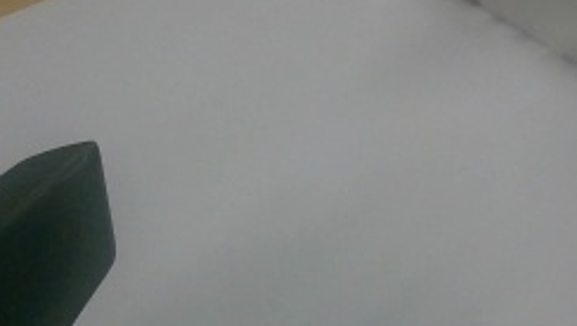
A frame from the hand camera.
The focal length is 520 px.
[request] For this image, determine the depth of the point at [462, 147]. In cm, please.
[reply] Roughly 30 centimetres.
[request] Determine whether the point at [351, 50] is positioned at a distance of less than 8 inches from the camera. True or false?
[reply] False.
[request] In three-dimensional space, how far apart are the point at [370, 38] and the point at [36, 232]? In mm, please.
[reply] Roughly 325 millimetres.
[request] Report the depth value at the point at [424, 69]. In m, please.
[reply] Roughly 0.35 metres.
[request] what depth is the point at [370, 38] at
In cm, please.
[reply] Roughly 37 centimetres.
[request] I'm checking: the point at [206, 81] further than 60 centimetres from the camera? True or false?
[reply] False.
